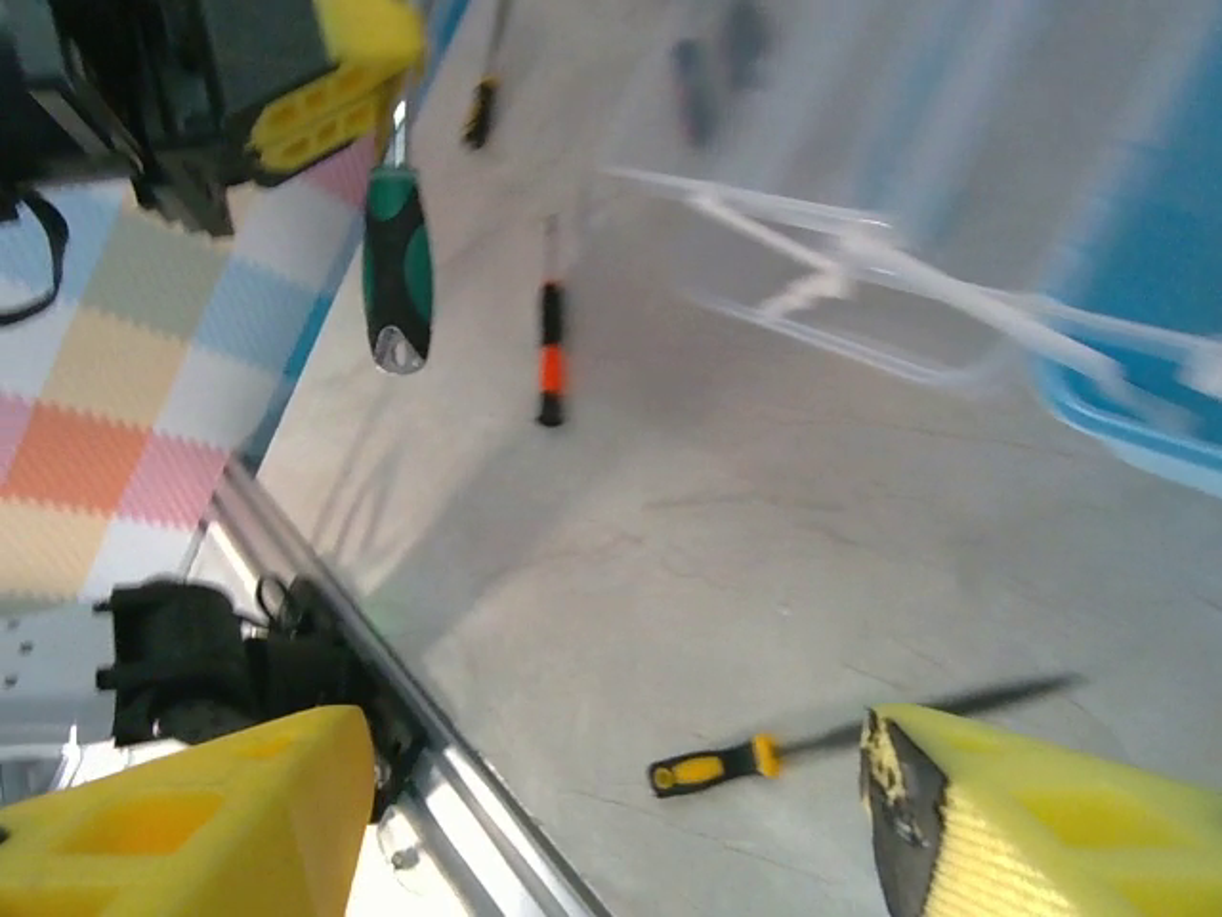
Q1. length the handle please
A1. 6.6 cm

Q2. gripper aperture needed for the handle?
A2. 2.2 cm

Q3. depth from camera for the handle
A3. 23.7 cm

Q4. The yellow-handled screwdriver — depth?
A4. 30.9 cm

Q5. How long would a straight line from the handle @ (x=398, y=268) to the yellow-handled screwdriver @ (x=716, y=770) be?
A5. 23.1 cm

